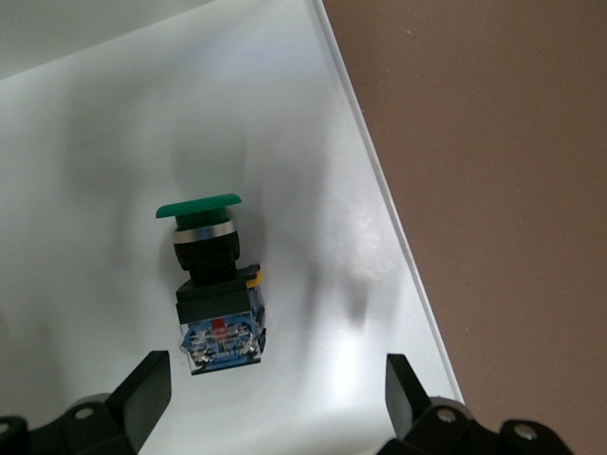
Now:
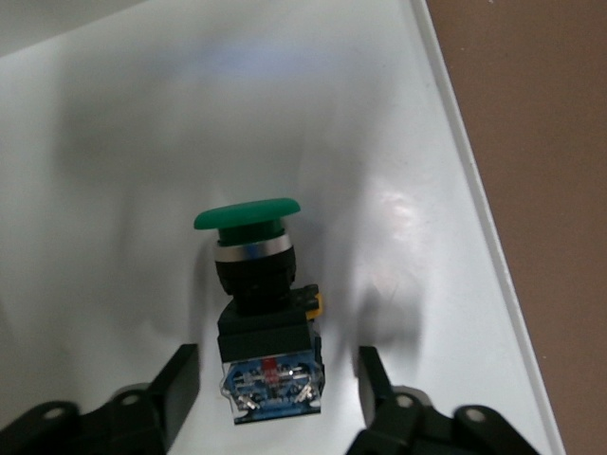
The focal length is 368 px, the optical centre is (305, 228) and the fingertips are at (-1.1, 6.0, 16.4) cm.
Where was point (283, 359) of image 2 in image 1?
[229, 320]
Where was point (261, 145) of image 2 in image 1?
[212, 151]
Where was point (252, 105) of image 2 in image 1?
[205, 119]
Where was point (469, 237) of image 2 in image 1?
[379, 223]
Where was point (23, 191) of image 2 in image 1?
[18, 192]
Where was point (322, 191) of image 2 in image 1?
[262, 187]
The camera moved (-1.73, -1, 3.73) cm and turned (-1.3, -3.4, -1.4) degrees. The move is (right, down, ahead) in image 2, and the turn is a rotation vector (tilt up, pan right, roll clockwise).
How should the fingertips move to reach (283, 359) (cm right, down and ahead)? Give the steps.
In image 1: (229, 320)
Lens distortion: small
With the camera's turn undone = (229, 320) rotated by (1.3, 3.4, 1.4) degrees = (250, 309)
Shift in y = 309 - 359 = -50 px
Pixels from centre = 309 - 228 = 81 px
Depth = (focal length × move down - pixels from centre × move ahead) / shift = (368 × (-1) - 81 × 3.73) / (-50) = (-368 - 302.13) / (-50) = -670.13 / (-50) = 13.4 cm
Right of the camera = (x - centre x) × depth / focal length = (283 - 305) × 13.4 / 368 = -0.8 cm
Down from the camera = (y - centre y) × depth / focal length = (359 - 228) × 13.4 / 368 = 4.8 cm
From the fingertips = (right, down, depth) - fingertips = (-0.8, 4.8, 13.4) - (-1.1, 6.0, 16.4) = (0.3, -1.2, -3.0) cm
Would the fingertips close on that exact spot? maybe
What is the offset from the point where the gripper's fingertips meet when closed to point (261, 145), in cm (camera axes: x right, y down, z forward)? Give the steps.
In image 1: (212, 151)
Lens distortion: small
With the camera's turn undone = (212, 151) rotated by (1.3, 3.4, 1.4) degrees = (236, 141)
Shift in x = 236 - 261 = -25 px
Pixels from centre = 236 - 305 = -69 px
Depth = (focal length × move right - pixels from centre × move ahead) / shift = (368 × (-1.73) - (-69) × 3.73) / (-25) = (-636.64 - (-257.37)) / (-25) = -379.27 / (-25) = 15.2 cm
Right of the camera = (x - centre x) × depth / focal length = (261 - 305) × 15.2 / 368 = -1.8 cm
Down from the camera = (y - centre y) × depth / focal length = (145 - 228) × 15.2 / 368 = -3.4 cm
From the fingertips = (right, down, depth) - fingertips = (-1.8, -3.4, 15.2) - (-1.1, 6.0, 16.4) = (-0.7, -9.4, -1.2) cm
Would the fingertips close on that exact spot? no
